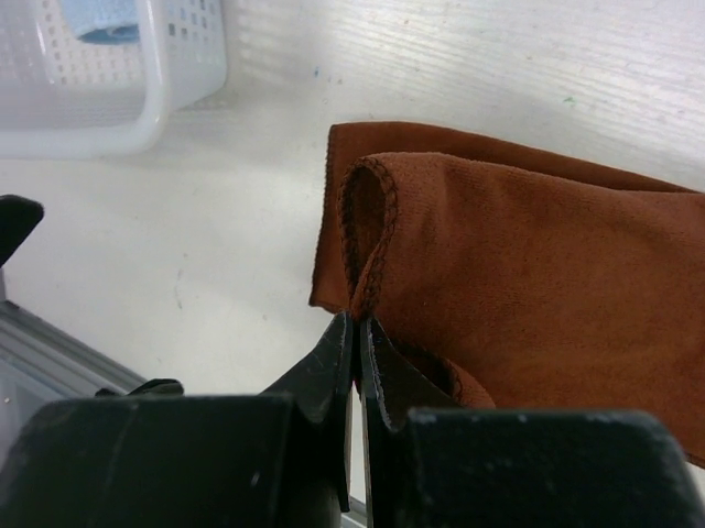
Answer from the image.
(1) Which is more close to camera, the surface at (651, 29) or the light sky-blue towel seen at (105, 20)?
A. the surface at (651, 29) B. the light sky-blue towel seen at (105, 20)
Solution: A
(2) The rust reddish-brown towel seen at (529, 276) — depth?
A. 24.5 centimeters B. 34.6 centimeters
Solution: A
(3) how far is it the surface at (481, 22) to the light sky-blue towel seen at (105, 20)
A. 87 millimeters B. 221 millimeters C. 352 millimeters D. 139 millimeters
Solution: B
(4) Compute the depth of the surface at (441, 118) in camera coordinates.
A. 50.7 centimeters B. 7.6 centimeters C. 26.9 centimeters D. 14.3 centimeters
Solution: C
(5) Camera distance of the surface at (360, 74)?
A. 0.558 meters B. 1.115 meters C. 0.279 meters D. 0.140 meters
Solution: C
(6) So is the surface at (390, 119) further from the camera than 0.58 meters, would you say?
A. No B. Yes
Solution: A
